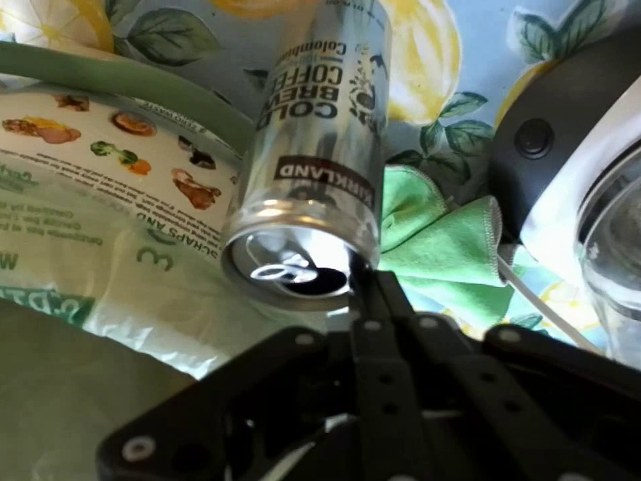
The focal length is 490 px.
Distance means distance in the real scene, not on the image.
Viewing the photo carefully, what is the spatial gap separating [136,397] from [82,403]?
3.5 centimetres

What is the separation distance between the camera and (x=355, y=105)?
7.22 inches

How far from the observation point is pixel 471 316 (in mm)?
417

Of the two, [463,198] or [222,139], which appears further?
[463,198]

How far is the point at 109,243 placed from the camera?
0.529 ft

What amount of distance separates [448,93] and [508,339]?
22.3cm

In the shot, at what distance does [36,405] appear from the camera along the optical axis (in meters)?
0.26

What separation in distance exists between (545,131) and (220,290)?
0.21 meters

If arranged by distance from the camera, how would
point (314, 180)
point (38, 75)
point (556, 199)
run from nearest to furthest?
point (314, 180), point (38, 75), point (556, 199)

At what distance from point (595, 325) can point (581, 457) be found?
1.368 feet

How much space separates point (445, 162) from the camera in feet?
1.12

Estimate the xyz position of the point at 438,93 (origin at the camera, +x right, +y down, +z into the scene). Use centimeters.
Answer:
(7.2, -9.1, 31.0)

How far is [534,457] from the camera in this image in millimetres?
77

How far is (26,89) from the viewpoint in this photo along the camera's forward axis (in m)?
0.24

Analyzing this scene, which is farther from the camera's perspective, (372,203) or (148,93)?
(148,93)

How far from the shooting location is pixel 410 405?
91mm

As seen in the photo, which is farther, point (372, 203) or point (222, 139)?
point (222, 139)

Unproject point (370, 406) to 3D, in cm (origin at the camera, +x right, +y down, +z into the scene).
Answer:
(0.9, 3.0, 9.0)

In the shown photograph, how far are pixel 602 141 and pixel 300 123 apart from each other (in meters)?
0.19

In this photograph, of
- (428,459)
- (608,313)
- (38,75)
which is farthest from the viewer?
(608,313)

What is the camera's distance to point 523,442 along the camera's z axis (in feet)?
0.26

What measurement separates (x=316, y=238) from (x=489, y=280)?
21.8 cm

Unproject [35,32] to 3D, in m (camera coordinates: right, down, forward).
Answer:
(-0.183, -0.134, 0.304)
